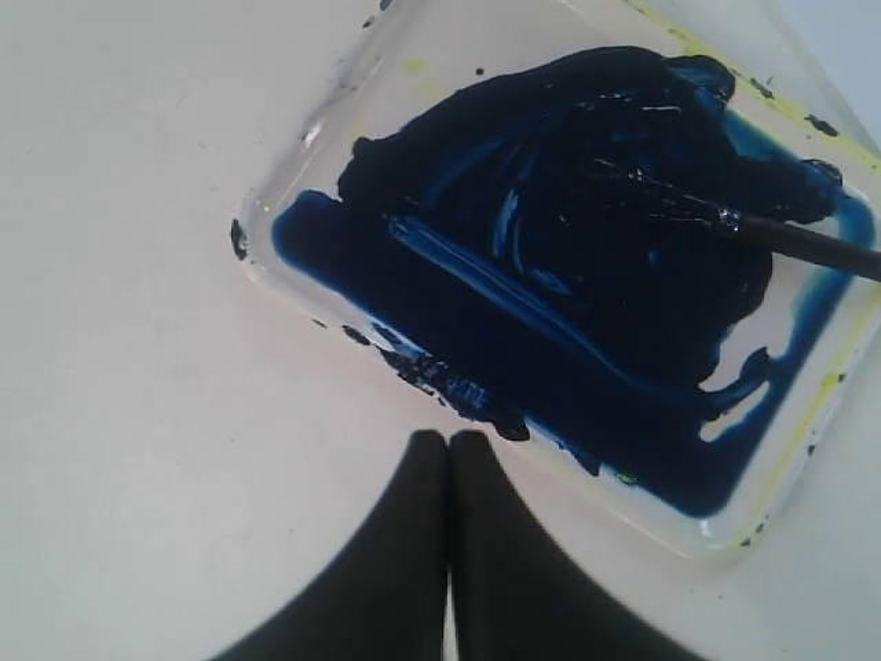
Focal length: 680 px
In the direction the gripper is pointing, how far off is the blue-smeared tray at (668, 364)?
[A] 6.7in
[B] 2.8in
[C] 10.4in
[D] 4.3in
A
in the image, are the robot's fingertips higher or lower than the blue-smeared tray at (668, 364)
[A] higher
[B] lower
B
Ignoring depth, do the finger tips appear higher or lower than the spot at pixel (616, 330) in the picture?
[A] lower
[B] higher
A
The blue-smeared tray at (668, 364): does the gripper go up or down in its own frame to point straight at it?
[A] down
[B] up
A
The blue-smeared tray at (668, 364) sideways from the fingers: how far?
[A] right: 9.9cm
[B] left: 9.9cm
A
